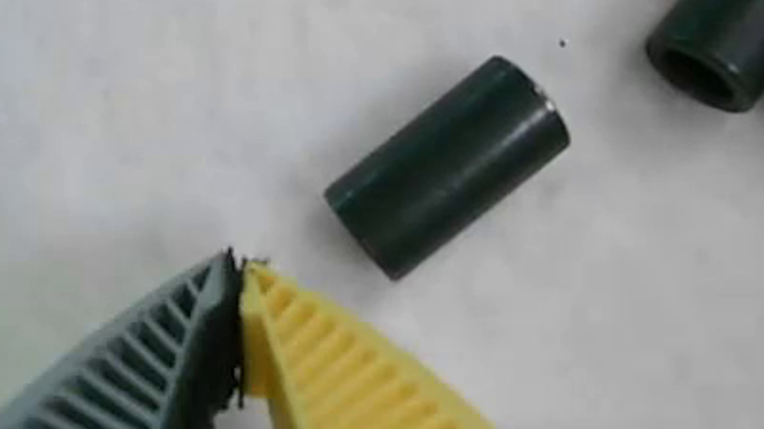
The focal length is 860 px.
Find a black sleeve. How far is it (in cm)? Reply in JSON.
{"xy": [448, 168], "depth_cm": 13.8}
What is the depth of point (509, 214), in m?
0.151
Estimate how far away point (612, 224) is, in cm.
14.7
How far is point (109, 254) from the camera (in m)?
0.155
